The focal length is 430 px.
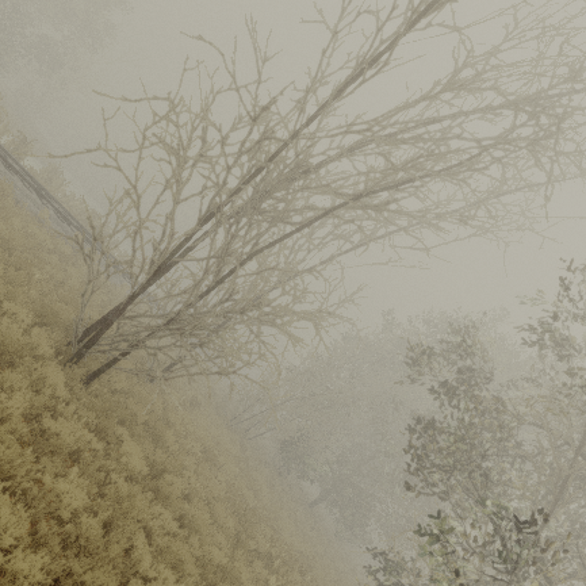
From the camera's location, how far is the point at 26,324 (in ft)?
24.5

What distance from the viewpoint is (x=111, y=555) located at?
448 centimetres

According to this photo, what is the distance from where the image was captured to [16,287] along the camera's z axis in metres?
8.04

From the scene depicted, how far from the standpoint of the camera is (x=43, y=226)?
50.8 ft

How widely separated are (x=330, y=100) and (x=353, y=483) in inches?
962

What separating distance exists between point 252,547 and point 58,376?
23.0ft

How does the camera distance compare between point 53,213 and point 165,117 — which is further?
point 53,213

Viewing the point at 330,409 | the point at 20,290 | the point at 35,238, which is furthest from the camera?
the point at 330,409

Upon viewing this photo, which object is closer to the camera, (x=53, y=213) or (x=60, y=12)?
(x=53, y=213)

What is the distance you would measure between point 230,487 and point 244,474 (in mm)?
4341

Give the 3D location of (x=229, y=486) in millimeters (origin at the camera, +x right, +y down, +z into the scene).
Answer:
(-2021, 6110, 12809)

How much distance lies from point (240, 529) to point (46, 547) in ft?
26.0

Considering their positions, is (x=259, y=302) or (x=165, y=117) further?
(x=259, y=302)

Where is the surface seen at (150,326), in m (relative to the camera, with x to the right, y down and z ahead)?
(-2.94, 0.72, 8.63)

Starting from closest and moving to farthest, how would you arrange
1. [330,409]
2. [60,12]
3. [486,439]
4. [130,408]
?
1. [130,408]
2. [486,439]
3. [330,409]
4. [60,12]

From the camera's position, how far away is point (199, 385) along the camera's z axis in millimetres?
23052

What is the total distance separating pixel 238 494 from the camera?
13.1 metres

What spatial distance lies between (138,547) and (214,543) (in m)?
3.91

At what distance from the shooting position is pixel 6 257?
940 cm

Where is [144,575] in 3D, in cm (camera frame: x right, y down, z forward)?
(-205, 389, 533)

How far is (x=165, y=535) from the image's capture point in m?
7.05

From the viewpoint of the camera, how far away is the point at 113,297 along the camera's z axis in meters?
17.7
